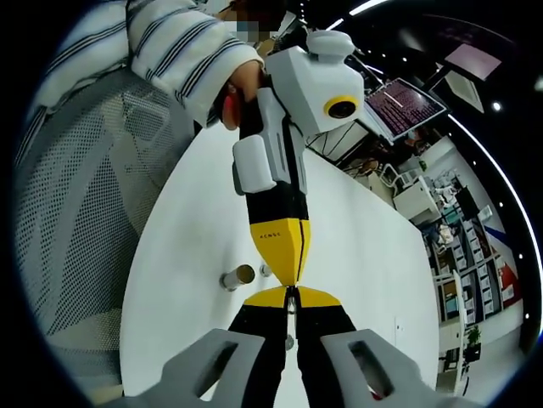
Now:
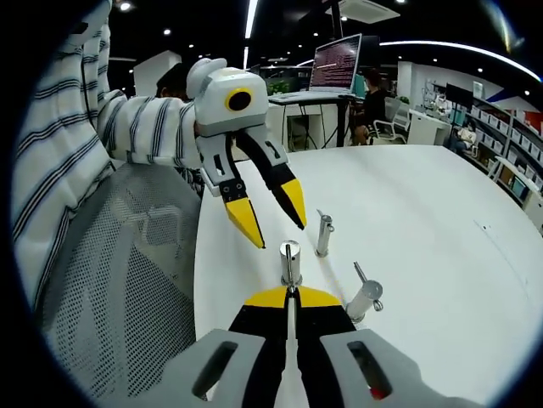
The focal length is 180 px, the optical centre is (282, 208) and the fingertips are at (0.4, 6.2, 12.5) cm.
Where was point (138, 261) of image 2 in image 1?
[102, 179]
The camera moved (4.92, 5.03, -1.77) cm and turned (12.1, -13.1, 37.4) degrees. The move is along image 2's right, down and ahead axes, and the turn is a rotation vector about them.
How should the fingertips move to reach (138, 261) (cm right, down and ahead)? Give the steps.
Same point in image 1: (102, 179)
Lens distortion: too large to triangulate
Depth ≈ 17.5 cm
Right of the camera ≈ -19.3 cm
Down from the camera ≈ 7.1 cm
From the fingertips = (right, down, depth) − fingertips = (-19.3, 7.1, 17.5) − (0.4, 6.2, 12.5) = (-19.7, 0.9, 5.0) cm
Between the fingers? no
